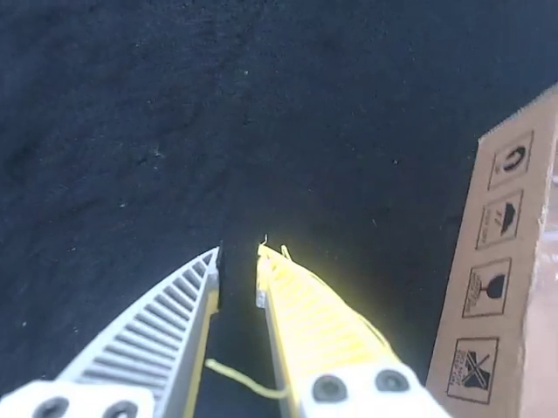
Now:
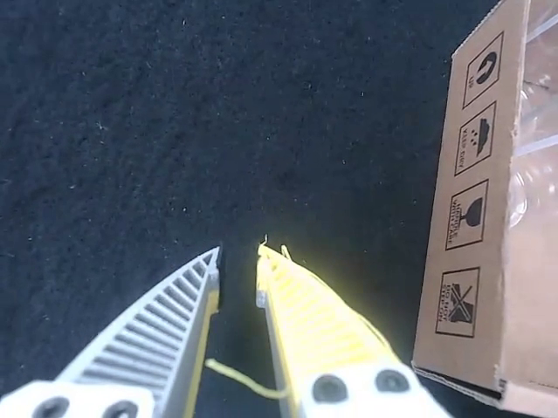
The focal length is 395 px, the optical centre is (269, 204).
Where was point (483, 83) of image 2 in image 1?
[510, 171]
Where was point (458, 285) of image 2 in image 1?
[474, 353]
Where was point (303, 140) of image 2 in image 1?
[338, 195]
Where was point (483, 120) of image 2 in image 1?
[508, 204]
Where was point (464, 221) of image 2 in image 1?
[484, 292]
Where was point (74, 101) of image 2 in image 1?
[137, 125]
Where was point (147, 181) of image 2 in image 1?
[191, 209]
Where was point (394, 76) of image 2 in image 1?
[425, 150]
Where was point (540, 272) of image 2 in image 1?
[543, 353]
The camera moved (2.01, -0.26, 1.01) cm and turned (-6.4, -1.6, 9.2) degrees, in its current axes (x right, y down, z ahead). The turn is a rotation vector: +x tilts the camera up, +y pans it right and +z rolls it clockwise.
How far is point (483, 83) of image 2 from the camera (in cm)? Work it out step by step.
In image 1: (510, 171)
Lens distortion: small
Without the rotation = (510, 171) rotated by (6.4, 1.6, -9.2) degrees = (518, 84)
Parallax in x = 518 - 483 = 35 px
Pixels from centre = 518 - 269 = 249 px
Depth = (focal length * move right - pixels from centre * move ahead) / parallax = (395 * 2.01 - 249 * 1.01) / 35 = (793.95 - 251.49) / 35 = 542.46 / 35 = 15.5 cm
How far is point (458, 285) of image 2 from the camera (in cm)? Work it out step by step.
In image 1: (474, 353)
Lens distortion: small
Without the rotation = (474, 353) rotated by (6.4, 1.6, -9.2) degrees = (499, 272)
Parallax in x = 499 - 458 = 41 px
Pixels from centre = 499 - 269 = 230 px
Depth = (focal length * move right - pixels from centre * move ahead) / parallax = (395 * 2.01 - 230 * 1.01) / 41 = (793.95 - 232.3) / 41 = 561.65 / 41 = 13.7 cm
